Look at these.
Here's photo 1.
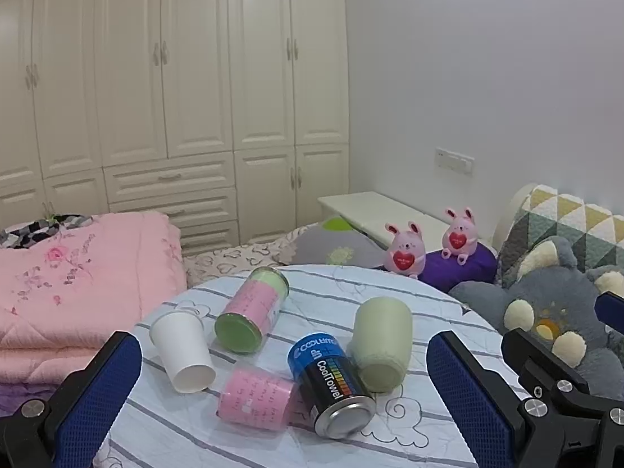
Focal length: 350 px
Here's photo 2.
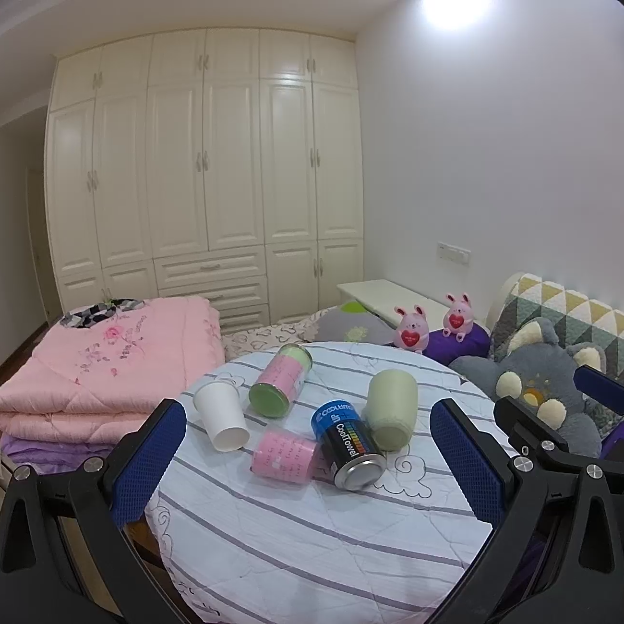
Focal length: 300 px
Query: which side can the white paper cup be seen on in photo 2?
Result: Left
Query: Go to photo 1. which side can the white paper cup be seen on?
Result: Left
